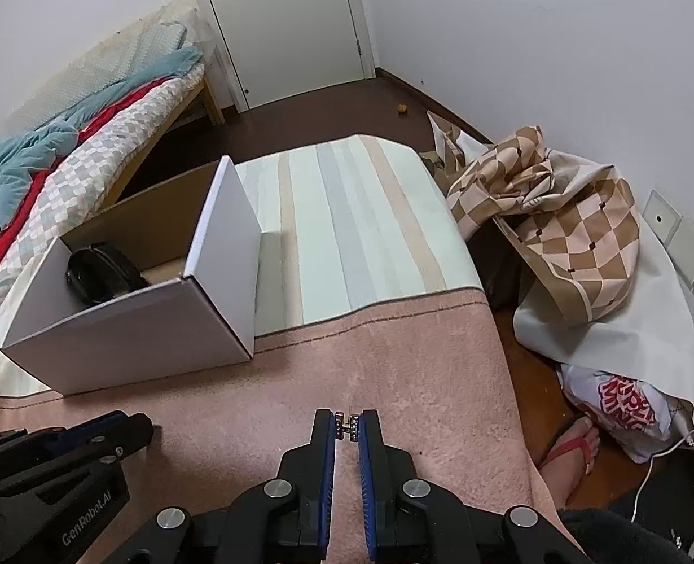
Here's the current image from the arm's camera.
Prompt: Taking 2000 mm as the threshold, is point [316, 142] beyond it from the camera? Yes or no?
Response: no

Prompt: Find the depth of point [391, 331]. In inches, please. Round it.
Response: I'd say 7 in.

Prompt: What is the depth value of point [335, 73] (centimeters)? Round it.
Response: I'd say 203 cm.

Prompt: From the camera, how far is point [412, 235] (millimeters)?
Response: Around 232 mm.

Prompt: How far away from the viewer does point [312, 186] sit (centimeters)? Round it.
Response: About 29 cm.

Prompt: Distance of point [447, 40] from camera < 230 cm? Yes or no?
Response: yes

